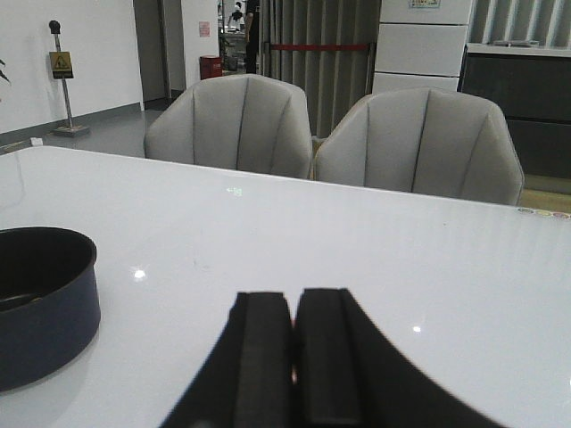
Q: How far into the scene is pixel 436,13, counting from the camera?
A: Approximately 2844 mm.
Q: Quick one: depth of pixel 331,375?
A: Its depth is about 86 mm.
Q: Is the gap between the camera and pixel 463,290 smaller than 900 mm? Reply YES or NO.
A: YES
